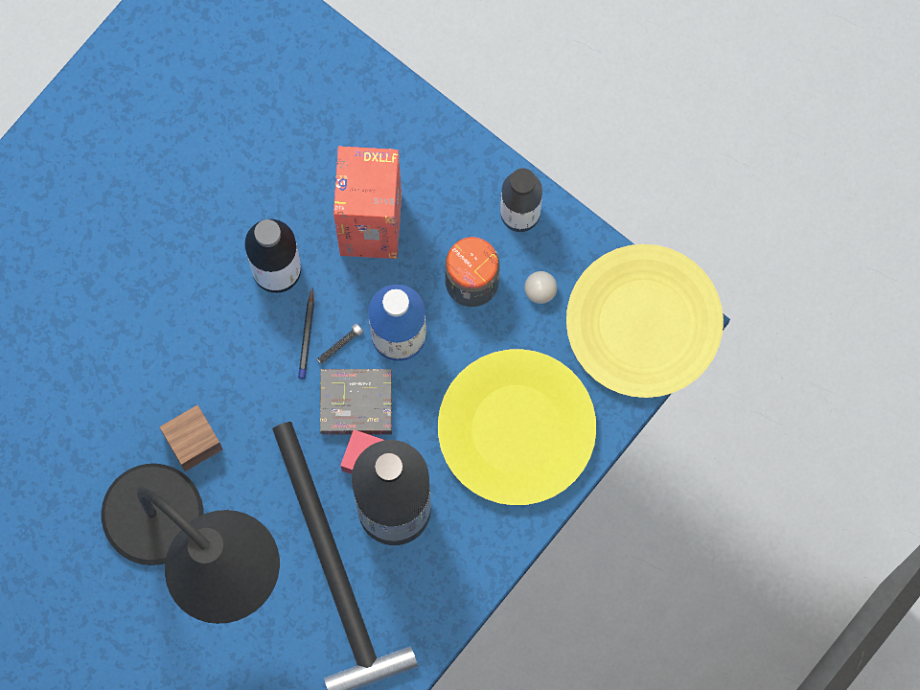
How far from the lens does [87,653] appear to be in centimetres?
372.9

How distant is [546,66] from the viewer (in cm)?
472.9

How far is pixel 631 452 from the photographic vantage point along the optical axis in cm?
460.8

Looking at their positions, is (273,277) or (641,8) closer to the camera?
(273,277)

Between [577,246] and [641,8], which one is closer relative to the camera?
[577,246]

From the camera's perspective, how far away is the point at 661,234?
4675 millimetres

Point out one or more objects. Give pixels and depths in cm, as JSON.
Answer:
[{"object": "plate", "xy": [644, 320], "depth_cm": 380.8}, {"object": "bottle", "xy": [520, 200], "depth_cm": 371.1}]

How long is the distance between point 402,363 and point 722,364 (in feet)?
3.123

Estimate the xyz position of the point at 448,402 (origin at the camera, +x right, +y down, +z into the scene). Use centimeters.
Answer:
(-1.4, 6.9, 377.1)

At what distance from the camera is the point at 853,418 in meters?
4.618

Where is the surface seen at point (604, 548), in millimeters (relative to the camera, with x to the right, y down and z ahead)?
(211, 299, 4579)

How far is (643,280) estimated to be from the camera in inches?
150.31

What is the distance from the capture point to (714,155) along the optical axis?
470.0 cm

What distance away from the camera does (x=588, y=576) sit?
4.570 metres

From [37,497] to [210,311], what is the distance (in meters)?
0.307

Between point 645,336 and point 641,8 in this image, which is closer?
point 645,336

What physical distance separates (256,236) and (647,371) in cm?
51.5

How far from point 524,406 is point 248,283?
37.1 centimetres
